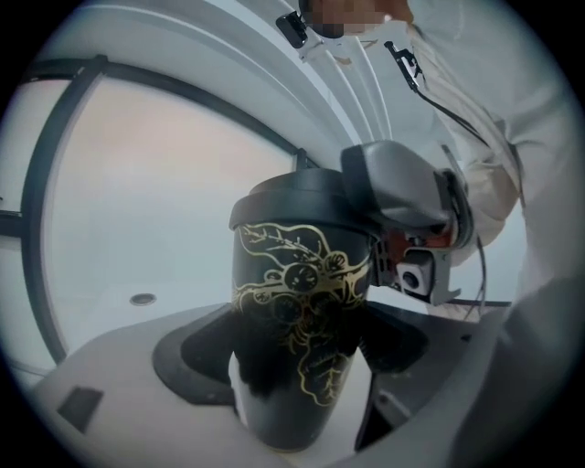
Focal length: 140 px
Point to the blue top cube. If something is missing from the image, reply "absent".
absent
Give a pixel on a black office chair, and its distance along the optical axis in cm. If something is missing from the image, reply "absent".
absent
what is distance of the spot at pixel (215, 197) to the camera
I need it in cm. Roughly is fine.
75 cm
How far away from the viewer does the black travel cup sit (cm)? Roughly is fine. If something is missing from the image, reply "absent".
7 cm
